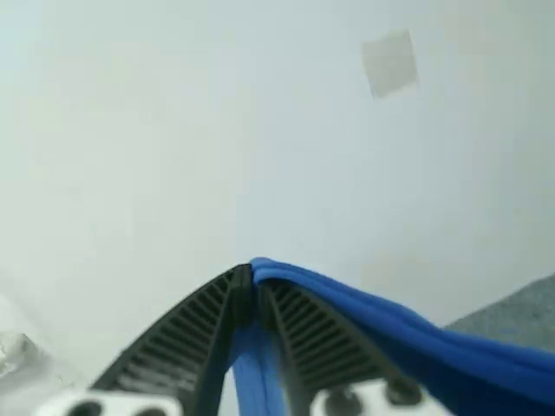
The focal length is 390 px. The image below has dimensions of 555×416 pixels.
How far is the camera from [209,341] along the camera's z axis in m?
0.10

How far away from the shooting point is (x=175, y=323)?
10.1 cm

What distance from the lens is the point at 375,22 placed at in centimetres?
45.1

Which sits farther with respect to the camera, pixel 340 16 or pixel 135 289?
pixel 135 289

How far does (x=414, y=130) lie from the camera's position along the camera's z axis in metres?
0.49

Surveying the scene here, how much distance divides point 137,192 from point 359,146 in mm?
279

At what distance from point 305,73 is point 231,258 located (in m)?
0.25

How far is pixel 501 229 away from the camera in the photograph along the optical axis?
0.55 metres

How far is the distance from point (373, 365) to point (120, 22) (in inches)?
17.38

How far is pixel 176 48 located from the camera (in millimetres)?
429

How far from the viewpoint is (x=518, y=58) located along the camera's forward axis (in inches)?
18.89

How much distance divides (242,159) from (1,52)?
10.79 inches

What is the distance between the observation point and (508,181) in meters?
0.53

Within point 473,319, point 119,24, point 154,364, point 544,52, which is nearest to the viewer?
point 154,364

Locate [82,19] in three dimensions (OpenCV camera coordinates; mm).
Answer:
(-201, -197, 407)

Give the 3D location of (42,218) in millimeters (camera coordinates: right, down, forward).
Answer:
(-276, 11, 463)

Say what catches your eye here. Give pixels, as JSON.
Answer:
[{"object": "blue fabric shirt", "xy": [390, 333]}]

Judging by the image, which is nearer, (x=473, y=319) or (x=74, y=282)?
(x=74, y=282)
